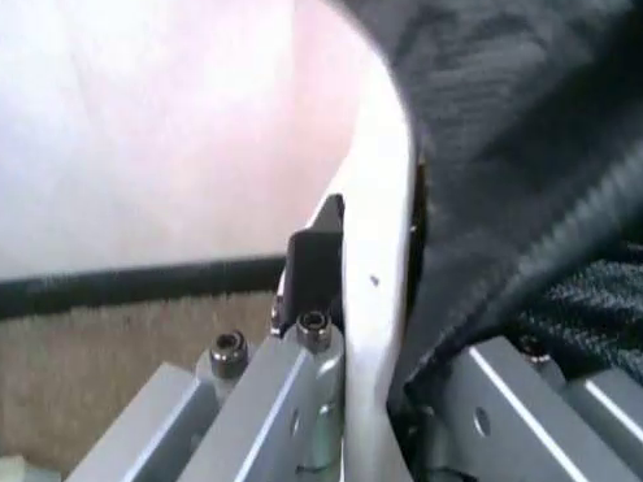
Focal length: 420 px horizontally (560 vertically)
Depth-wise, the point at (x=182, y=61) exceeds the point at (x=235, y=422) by 24.7 cm.
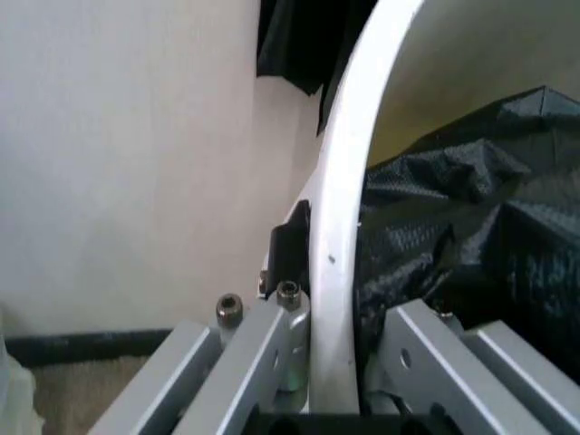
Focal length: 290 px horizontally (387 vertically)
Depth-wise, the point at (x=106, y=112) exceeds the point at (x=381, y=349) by 19.8 cm.
